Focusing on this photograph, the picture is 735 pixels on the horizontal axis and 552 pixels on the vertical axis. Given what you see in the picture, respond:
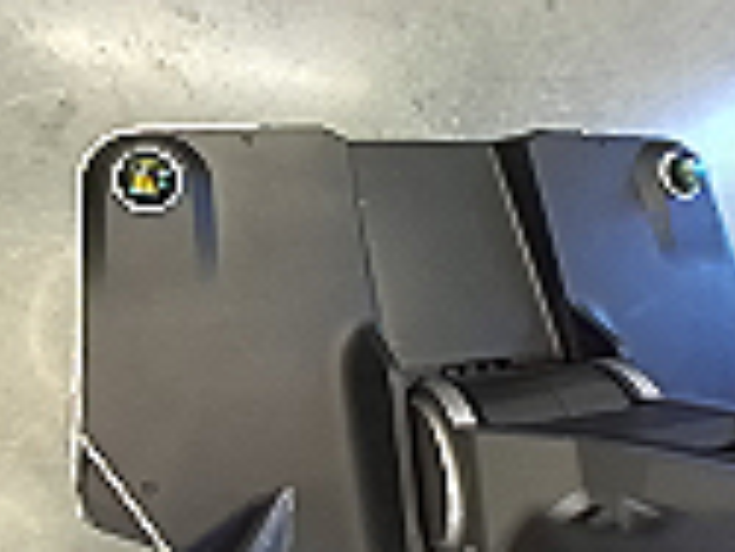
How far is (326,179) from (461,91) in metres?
0.51

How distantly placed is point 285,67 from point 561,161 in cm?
45.6

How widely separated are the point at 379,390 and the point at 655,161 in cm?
40.9

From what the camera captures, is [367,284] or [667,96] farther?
[667,96]

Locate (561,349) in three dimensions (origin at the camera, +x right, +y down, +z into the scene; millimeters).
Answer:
(184, 70, 509)

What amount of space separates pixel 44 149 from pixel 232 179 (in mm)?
388

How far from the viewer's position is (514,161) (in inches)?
22.16

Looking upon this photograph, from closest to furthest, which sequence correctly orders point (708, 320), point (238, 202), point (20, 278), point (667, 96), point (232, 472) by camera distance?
point (232, 472) → point (238, 202) → point (708, 320) → point (20, 278) → point (667, 96)

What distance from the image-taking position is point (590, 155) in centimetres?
56.7

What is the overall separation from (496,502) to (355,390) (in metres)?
0.14

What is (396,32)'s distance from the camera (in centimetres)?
86.9

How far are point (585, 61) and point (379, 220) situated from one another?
680 millimetres

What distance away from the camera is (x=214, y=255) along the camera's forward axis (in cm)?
43.3

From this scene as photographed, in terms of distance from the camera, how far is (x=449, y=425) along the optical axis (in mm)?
350

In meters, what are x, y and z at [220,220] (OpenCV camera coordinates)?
(-0.122, -0.047, 0.442)

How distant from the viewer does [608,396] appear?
1.266ft

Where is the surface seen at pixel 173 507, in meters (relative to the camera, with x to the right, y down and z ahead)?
(-0.139, 0.166, 0.381)

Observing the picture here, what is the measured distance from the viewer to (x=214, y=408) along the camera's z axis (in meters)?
0.40

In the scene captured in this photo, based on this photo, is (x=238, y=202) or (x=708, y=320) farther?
(x=708, y=320)

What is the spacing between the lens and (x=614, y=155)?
0.58 metres

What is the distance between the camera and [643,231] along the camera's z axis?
1.823 feet

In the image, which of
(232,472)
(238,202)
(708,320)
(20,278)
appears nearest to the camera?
(232,472)

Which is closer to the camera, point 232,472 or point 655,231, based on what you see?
point 232,472
